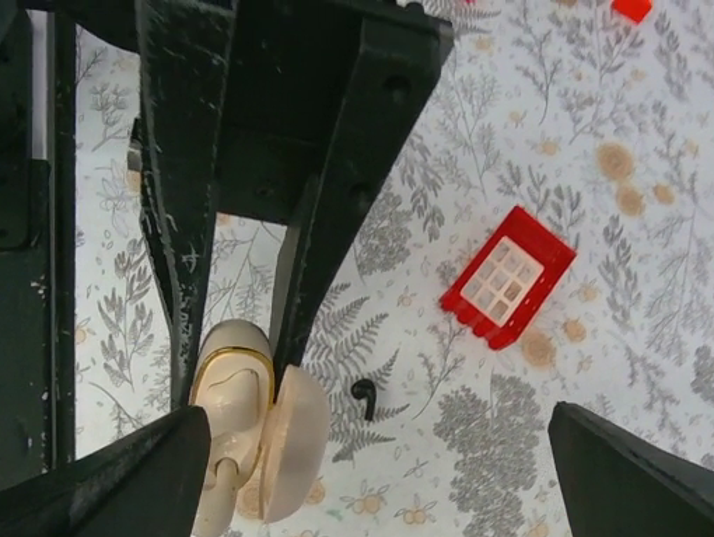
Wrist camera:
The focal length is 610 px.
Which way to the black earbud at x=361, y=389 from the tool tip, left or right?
left
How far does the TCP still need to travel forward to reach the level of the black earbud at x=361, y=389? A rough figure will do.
18 cm
